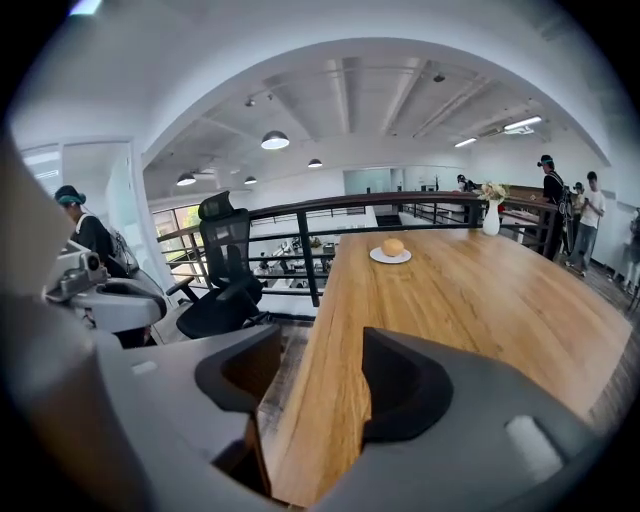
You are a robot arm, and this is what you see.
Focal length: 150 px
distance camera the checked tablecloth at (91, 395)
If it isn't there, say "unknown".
unknown

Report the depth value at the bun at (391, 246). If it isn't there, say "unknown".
57.2 cm

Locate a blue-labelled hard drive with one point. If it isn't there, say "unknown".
unknown

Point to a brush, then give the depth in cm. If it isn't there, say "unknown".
unknown

